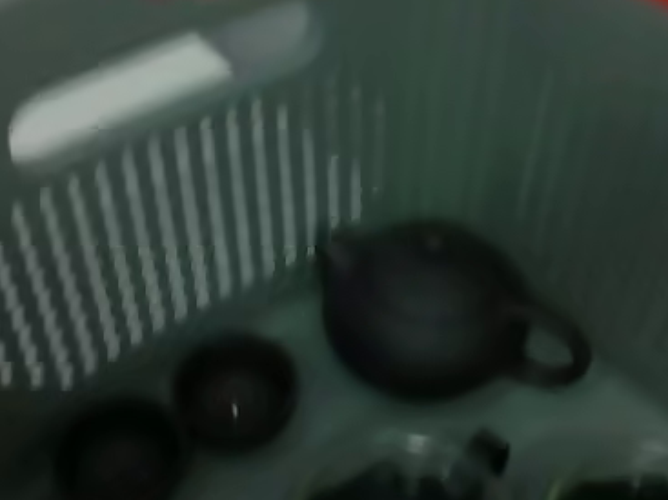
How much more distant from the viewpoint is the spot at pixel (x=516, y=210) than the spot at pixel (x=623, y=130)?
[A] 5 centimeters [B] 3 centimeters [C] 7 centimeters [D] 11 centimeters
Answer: C
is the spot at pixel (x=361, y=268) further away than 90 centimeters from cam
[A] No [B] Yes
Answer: A
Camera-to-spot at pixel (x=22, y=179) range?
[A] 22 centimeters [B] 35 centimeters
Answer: B
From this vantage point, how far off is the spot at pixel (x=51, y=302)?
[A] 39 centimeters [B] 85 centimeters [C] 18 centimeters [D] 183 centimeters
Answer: A
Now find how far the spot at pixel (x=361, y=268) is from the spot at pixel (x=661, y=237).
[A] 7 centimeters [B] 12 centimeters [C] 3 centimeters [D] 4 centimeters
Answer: B
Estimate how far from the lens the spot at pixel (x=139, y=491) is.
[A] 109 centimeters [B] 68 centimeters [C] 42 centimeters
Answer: C
